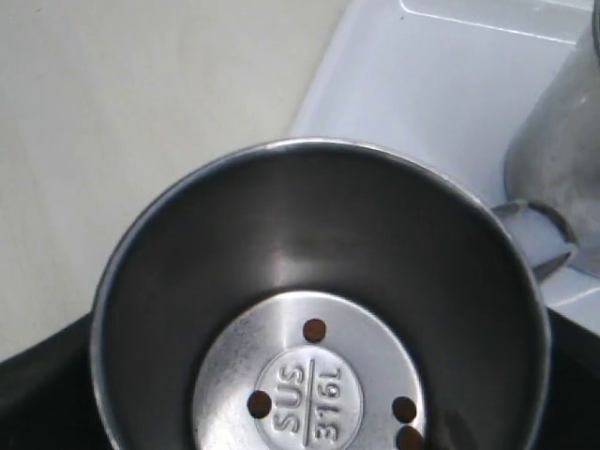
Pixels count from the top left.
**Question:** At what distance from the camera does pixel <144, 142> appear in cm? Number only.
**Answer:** 22.0

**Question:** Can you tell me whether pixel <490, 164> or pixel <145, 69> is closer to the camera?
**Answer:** pixel <490, 164>

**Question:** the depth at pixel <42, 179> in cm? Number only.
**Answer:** 21.5

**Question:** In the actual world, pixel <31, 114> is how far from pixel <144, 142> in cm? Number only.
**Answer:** 6.2

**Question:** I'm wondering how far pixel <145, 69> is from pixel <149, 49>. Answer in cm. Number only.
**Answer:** 1.4

